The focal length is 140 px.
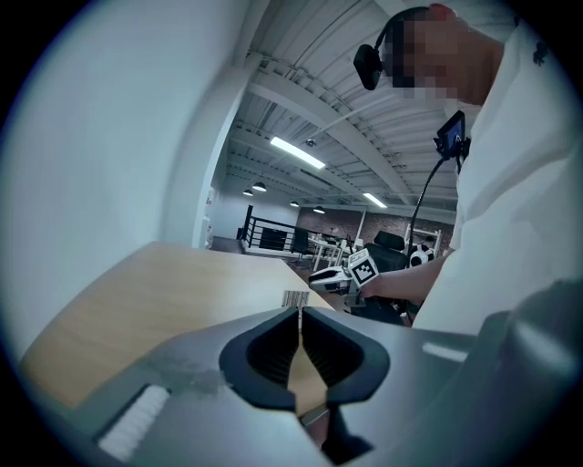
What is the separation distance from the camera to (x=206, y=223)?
1.780 meters

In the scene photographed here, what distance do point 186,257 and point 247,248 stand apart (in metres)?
3.019

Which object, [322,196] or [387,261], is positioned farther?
[322,196]

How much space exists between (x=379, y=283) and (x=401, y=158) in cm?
336.3

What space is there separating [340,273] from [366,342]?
368mm

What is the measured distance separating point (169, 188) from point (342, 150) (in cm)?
327.3

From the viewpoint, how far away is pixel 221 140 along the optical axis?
1256 millimetres

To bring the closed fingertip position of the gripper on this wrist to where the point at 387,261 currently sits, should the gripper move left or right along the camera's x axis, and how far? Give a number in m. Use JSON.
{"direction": "right", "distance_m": 0.987}

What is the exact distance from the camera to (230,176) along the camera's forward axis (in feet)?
15.219

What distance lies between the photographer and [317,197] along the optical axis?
4954mm

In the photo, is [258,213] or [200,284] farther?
[258,213]

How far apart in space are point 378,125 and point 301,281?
8.920 feet

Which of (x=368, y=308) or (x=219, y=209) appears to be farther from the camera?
(x=219, y=209)

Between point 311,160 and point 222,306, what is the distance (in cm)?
280.0

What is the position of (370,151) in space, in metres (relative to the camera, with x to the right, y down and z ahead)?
(1.498, -1.661, 2.275)

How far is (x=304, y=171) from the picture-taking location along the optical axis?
4.146m

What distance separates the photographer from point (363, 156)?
224.7 cm

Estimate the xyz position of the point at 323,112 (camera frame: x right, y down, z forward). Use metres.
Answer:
(0.433, -1.815, 1.606)

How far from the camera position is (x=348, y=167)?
348.3 cm

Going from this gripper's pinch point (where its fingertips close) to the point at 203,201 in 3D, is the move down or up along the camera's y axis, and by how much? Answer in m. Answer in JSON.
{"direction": "up", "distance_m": 0.422}

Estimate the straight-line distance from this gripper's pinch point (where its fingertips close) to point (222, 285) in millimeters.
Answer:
599

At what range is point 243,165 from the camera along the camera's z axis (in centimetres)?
446.4

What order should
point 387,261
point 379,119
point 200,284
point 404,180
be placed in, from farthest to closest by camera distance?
1. point 404,180
2. point 379,119
3. point 387,261
4. point 200,284

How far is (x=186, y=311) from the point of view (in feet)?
1.128

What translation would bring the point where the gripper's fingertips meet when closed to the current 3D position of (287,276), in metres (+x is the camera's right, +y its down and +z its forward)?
(-0.055, 0.221, 0.786)

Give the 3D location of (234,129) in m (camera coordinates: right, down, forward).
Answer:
(-1.468, -2.623, 2.727)

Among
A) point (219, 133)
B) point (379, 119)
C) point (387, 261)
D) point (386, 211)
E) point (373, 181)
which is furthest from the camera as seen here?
point (386, 211)
